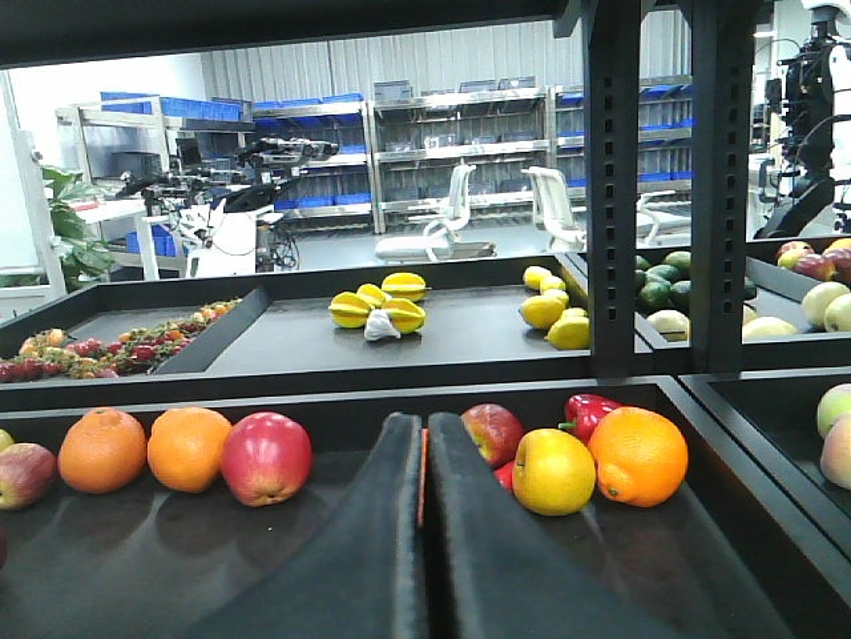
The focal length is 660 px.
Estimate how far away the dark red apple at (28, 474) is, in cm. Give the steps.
True size ≈ 6.6 cm
Edges: (28, 443), (28, 505)
Size in the image = 505 - 443 = 62 px
Distance = focal length * true size / size in the image = 660 * 6.6 / 62 = 70.3 cm
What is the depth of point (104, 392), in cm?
92.5
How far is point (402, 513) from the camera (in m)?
0.084
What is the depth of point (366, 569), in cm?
7.0
